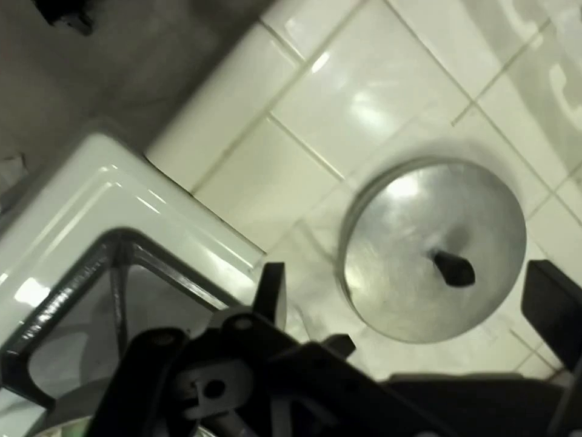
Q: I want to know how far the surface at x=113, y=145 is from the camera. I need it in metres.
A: 0.312 metres
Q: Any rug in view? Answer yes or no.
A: no
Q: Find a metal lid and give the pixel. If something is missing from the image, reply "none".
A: x=424, y=206
